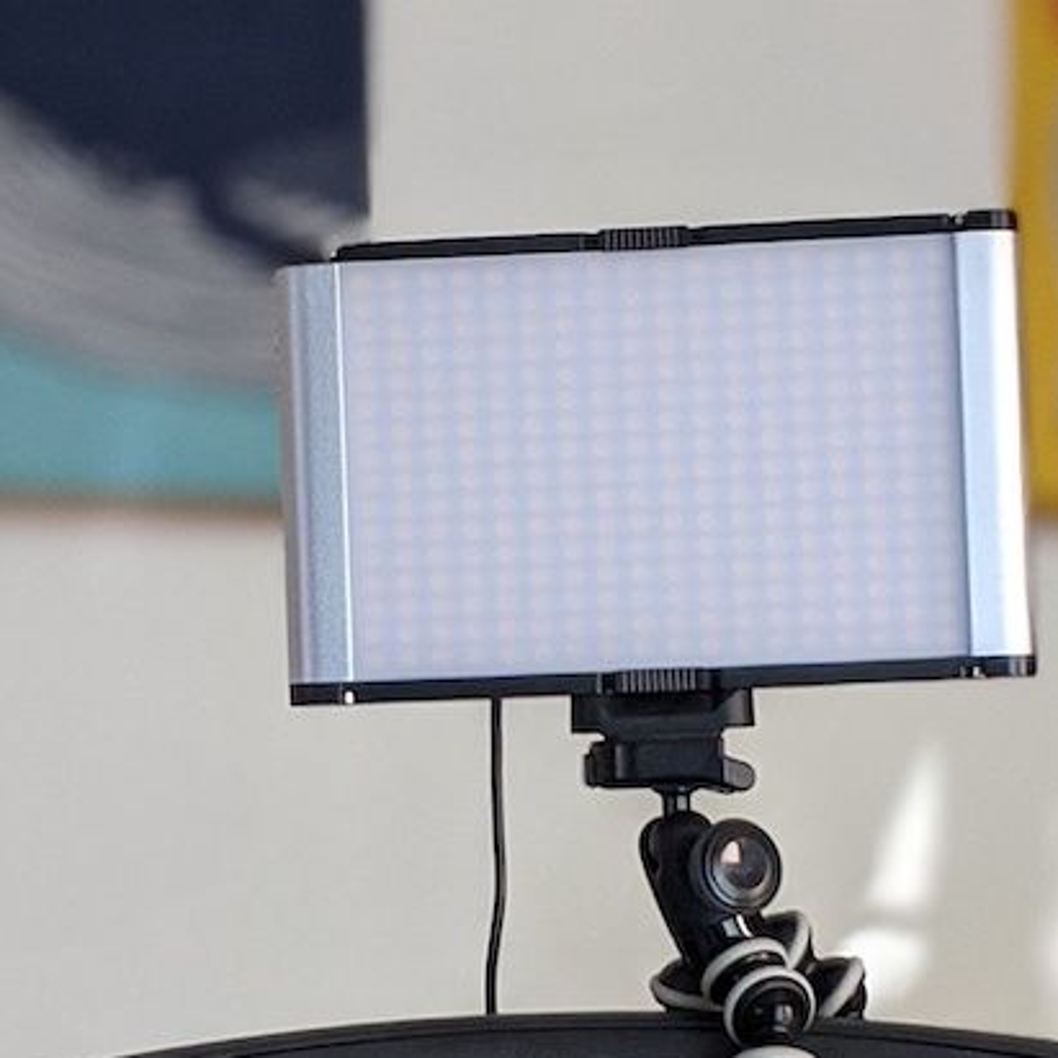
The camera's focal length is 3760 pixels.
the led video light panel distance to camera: 29 inches
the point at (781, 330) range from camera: 29 inches
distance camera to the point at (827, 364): 29 inches
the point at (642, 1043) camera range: 28 inches
